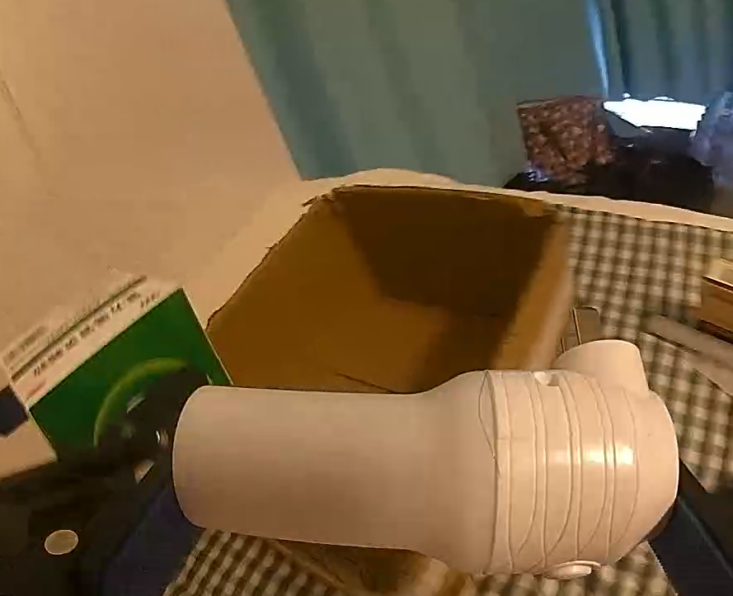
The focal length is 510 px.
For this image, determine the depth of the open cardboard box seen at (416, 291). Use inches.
18.5 in
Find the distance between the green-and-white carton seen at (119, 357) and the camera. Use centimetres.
16.6 cm
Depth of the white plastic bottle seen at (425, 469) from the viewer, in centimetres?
8.2 cm
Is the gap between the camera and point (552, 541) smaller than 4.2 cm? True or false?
false
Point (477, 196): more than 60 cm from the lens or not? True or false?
false
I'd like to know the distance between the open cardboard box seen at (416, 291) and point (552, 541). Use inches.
15.6 in
